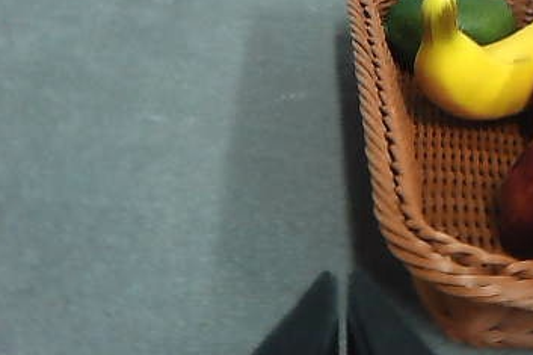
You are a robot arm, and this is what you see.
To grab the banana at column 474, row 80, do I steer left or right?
right

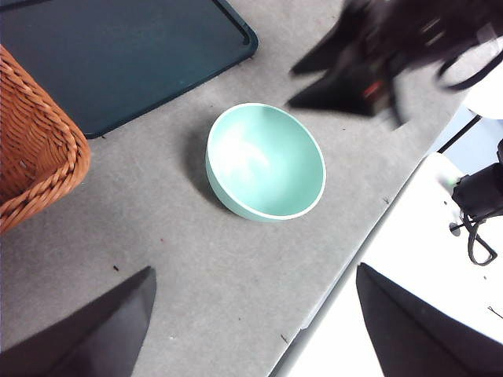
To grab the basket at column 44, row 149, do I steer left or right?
left

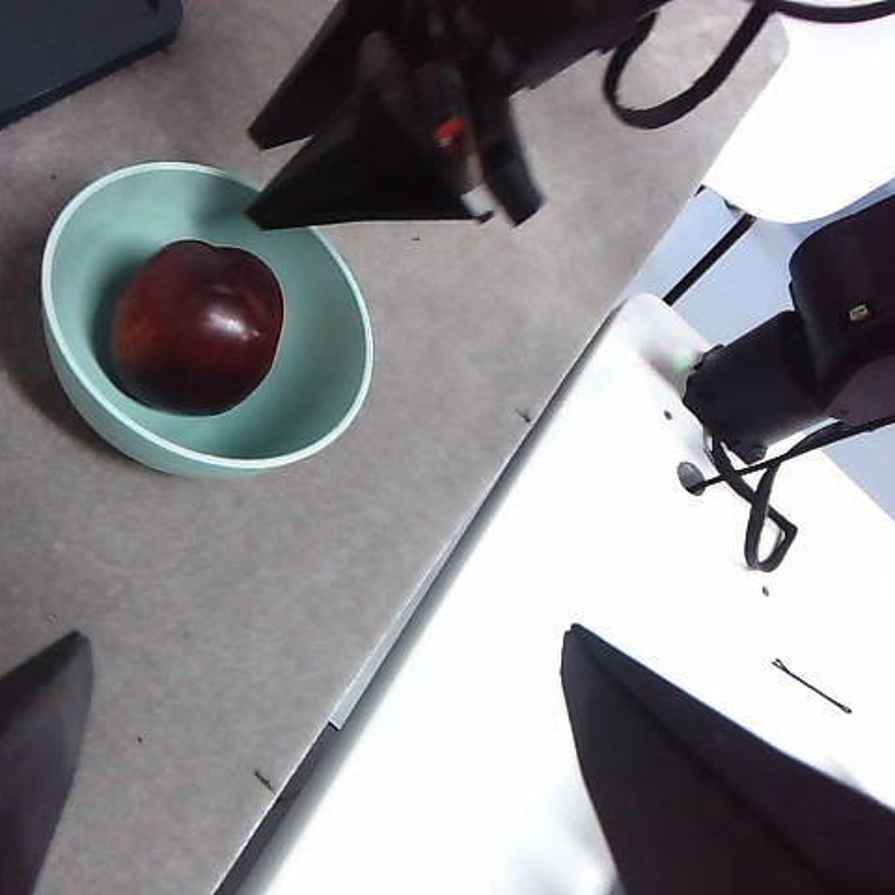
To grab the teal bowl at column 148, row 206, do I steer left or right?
left

